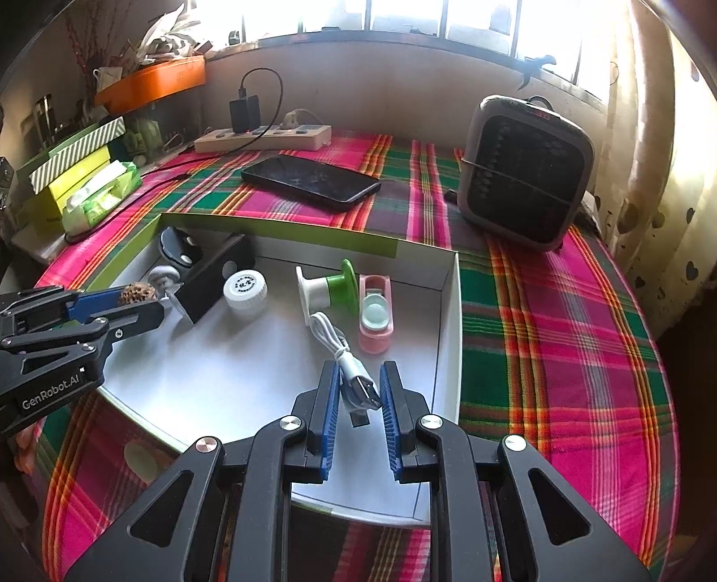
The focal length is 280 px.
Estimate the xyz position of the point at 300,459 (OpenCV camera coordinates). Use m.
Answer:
(-0.015, 0.044, 0.067)

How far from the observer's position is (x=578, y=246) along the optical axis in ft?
0.822

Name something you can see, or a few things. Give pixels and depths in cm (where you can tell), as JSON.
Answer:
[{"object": "grey heater", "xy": [524, 175], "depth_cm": 18.2}, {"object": "pink case", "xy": [373, 313], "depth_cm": 14.2}, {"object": "white cable", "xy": [334, 335]}]

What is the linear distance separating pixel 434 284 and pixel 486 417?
0.302ft

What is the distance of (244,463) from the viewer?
0.063 m

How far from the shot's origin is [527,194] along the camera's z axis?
0.624 feet

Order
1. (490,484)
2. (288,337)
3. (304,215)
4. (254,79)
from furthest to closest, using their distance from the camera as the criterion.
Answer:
(254,79) > (304,215) > (288,337) > (490,484)

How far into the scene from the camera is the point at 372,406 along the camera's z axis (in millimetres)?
106

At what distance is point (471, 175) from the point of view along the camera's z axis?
0.211 metres

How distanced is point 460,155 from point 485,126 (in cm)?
26.7

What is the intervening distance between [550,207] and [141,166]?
0.685m

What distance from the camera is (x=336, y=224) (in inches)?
9.15

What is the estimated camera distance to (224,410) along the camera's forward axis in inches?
4.86

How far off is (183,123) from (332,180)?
0.482 meters

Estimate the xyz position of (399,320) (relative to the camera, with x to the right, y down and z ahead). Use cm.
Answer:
(2.6, 1.2, 16.6)

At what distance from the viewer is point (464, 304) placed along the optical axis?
0.591 ft

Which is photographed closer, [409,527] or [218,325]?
[409,527]

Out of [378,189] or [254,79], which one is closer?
[378,189]
